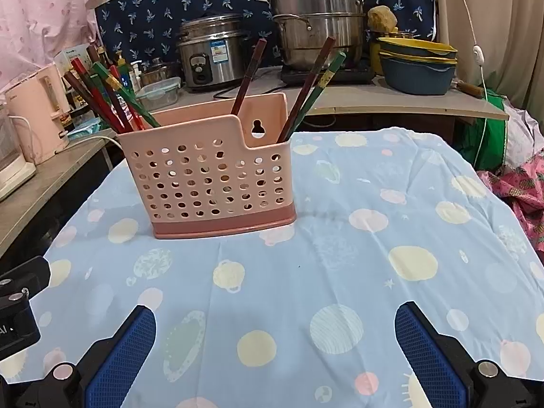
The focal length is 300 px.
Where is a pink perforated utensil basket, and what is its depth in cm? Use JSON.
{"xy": [212, 172], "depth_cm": 30.4}
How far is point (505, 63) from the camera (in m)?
0.805
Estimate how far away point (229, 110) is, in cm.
32.1
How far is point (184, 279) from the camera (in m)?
0.303
